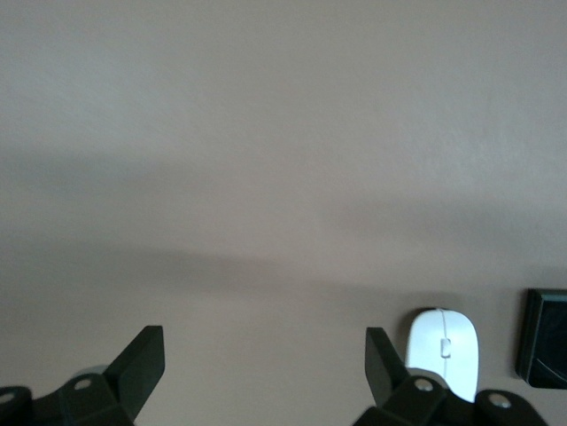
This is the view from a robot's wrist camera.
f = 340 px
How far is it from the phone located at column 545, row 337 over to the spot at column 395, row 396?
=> 261 millimetres
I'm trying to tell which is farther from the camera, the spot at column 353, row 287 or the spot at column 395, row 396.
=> the spot at column 353, row 287
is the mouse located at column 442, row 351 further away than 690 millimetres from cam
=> no
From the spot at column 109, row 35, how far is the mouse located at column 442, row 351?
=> 360 millimetres
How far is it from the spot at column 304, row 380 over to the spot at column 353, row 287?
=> 96 millimetres
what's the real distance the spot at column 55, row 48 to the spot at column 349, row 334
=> 329 millimetres
